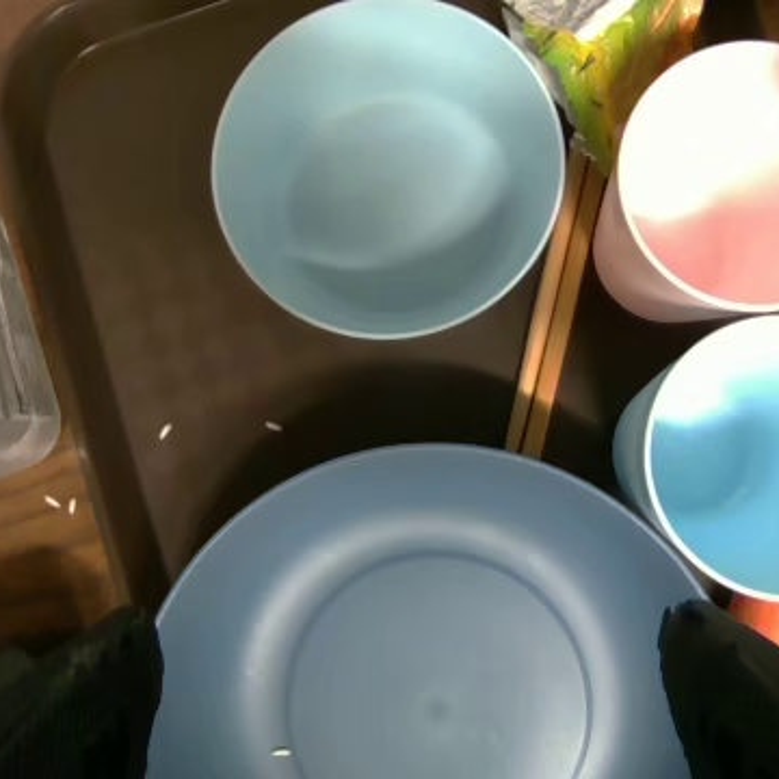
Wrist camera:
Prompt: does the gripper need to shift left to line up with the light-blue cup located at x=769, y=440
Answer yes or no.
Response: No

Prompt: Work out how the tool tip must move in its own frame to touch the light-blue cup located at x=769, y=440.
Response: 0.129 m to the right, 0.054 m down, 0.148 m forward

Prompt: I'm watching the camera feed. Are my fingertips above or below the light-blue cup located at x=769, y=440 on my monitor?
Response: Below

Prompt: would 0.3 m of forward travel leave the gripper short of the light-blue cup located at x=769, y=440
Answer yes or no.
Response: No

